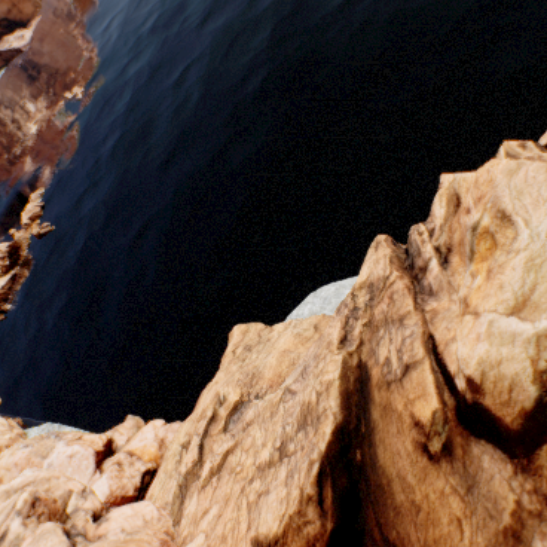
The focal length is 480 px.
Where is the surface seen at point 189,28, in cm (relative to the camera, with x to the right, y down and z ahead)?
(-990, -2881, 5564)

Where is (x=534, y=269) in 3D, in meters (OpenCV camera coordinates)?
(5.11, -0.08, 9.28)

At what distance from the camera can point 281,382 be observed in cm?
2123

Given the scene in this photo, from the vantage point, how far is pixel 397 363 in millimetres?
11728

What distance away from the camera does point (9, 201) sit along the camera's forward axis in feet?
206

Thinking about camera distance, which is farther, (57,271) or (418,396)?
(57,271)

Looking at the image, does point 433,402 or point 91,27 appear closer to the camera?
point 433,402

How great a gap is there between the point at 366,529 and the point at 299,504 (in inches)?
76.2

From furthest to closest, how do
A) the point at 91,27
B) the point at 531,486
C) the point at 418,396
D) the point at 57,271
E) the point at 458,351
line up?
the point at 91,27 → the point at 57,271 → the point at 418,396 → the point at 458,351 → the point at 531,486

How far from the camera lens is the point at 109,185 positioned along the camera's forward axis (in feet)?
166

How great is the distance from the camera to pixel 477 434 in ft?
31.3

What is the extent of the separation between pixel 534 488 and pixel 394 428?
3.24 metres

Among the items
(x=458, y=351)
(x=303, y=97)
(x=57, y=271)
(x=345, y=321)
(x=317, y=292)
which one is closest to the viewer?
(x=458, y=351)

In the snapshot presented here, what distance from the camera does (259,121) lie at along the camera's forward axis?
1615 inches

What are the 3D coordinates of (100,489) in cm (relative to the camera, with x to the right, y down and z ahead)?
(-981, 1223, 2721)

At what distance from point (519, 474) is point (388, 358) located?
4005mm

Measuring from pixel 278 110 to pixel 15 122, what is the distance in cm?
5440

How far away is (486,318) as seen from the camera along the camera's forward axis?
953 cm

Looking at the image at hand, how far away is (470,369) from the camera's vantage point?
9.60 metres

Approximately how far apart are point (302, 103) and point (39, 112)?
5017 cm

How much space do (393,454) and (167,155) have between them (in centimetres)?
4106

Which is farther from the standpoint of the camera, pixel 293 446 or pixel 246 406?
pixel 246 406

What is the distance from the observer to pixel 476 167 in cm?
2786
